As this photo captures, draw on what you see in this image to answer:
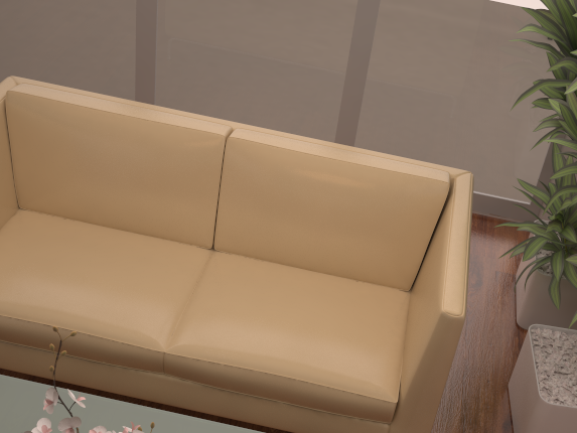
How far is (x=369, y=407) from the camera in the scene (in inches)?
110

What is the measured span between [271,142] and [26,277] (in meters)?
0.95

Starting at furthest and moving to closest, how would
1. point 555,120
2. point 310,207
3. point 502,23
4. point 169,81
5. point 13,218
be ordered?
1. point 169,81
2. point 502,23
3. point 555,120
4. point 13,218
5. point 310,207

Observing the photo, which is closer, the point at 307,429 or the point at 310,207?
the point at 307,429

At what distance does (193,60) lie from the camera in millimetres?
4359

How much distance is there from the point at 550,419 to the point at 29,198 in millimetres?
2053

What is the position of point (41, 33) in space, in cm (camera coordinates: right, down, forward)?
(-119, -88, 445)

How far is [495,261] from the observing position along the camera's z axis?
13.7 ft

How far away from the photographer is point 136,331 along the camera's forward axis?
2.89m

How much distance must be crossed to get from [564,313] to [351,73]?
4.87ft

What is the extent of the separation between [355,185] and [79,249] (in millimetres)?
1009

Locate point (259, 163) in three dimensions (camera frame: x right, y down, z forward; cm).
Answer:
(-10, -18, 315)

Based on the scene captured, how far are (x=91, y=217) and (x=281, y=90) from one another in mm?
1365

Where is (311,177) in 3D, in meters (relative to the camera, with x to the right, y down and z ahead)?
(0.08, -0.13, 3.12)

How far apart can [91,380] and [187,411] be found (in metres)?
0.39

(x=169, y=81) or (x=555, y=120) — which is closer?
(x=555, y=120)

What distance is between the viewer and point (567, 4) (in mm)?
2946

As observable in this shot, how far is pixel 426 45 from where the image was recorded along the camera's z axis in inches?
160

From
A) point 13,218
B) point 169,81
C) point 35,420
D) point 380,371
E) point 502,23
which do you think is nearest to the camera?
point 35,420

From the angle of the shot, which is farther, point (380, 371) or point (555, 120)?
point (555, 120)

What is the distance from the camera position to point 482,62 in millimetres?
4064

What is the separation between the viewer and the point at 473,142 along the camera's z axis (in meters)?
4.28

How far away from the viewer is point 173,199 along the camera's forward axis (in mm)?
3252
